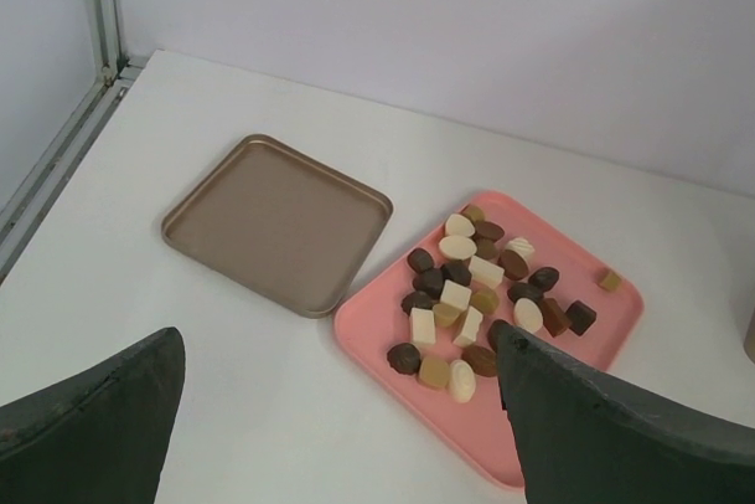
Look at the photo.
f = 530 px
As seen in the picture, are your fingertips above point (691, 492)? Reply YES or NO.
YES.
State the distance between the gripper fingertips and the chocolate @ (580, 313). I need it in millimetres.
That's about 443 millimetres.
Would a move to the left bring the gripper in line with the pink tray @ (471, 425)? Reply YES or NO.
NO
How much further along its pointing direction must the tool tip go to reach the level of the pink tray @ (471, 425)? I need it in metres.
Approximately 0.108 metres.
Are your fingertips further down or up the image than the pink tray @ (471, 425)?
The fingertips are further up in the image.
